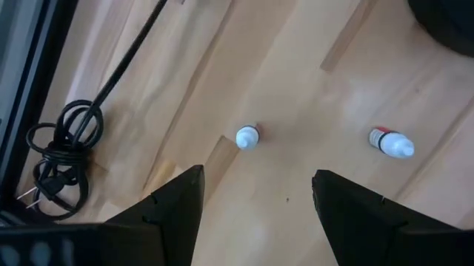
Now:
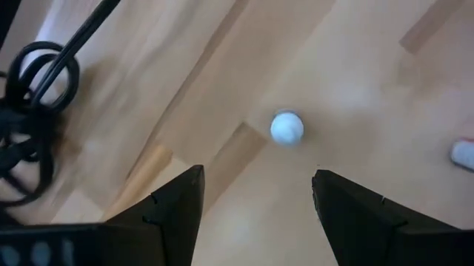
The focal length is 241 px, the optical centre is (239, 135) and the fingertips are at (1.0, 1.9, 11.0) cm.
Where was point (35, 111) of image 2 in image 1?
[75, 148]
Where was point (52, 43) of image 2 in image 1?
[83, 101]
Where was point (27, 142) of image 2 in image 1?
[69, 170]
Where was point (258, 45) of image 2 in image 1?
[224, 79]
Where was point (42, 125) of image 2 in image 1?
[79, 156]
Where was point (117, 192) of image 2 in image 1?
[137, 199]
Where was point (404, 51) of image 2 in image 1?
[324, 72]
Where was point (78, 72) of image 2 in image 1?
[101, 117]
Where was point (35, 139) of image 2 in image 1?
[75, 167]
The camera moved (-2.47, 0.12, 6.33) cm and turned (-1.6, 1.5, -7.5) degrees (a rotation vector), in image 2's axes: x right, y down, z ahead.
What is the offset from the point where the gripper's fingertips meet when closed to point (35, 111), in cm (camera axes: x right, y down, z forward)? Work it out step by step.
Match in image 1: (75, 148)
Lens distortion: small
Without the rotation = (75, 148) rotated by (1.6, -1.5, 7.5) degrees = (66, 119)
Disparity in x = 66 - 35 = 31 px
Pixels from centre = 66 - 239 = -173 px
Depth = (focal length · move right - pixels from centre · move ahead) / disparity = (241 · (-2.47) - (-173) · 6.33) / 31 = (-595.27 - (-1095.09)) / 31 = 499.82 / 31 = 16.1 cm
Right of the camera ≈ -13.8 cm
Down from the camera ≈ -1.7 cm
Offset = (right, down, depth) - fingertips = (-13.8, -1.7, 16.1) - (1.0, 1.9, 11.0) = (-14.8, -3.6, 5.1) cm
If I closed now, would that point be between the fingertips? no
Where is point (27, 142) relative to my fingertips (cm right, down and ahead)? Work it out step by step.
Match in image 1: (69, 170)
Lens distortion: small
Without the rotation = (69, 170) rotated by (1.6, -1.5, 7.5) degrees = (57, 141)
Disparity in x = 57 - 27 = 30 px
Pixels from centre = 57 - 239 = -182 px
Depth = (focal length · move right - pixels from centre · move ahead) / disparity = (241 · (-2.47) - (-182) · 6.33) / 30 = (-595.27 - (-1152.06)) / 30 = 556.79 / 30 = 18.6 cm
Right of the camera ≈ -16.6 cm
Down from the camera ≈ 0.5 cm
Offset = (right, down, depth) - fingertips = (-16.6, 0.5, 18.6) - (1.0, 1.9, 11.0) = (-17.6, -1.4, 7.6) cm
If I closed now, would that point be between the fingertips? no
